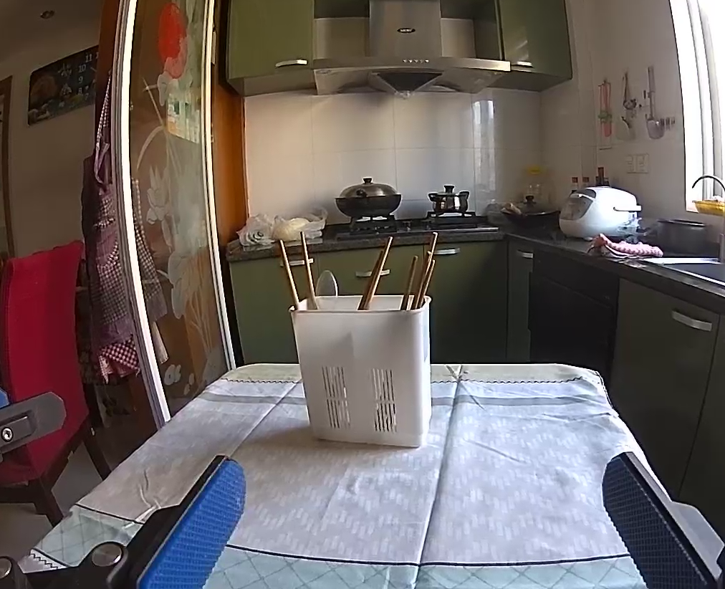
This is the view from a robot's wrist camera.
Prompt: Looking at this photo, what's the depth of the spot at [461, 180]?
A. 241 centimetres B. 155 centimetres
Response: A. 241 centimetres

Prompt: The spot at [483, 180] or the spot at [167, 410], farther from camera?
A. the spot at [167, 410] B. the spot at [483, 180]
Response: B. the spot at [483, 180]

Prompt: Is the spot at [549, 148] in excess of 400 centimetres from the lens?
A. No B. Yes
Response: A. No

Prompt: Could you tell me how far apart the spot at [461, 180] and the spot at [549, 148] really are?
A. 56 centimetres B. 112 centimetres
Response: A. 56 centimetres

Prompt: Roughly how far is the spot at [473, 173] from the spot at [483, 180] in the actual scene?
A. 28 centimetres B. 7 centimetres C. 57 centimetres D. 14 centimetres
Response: B. 7 centimetres

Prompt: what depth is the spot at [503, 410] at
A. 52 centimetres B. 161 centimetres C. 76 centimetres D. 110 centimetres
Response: A. 52 centimetres

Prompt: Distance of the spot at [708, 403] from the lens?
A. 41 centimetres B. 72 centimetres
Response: B. 72 centimetres

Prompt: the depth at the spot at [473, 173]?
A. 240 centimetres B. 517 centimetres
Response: A. 240 centimetres

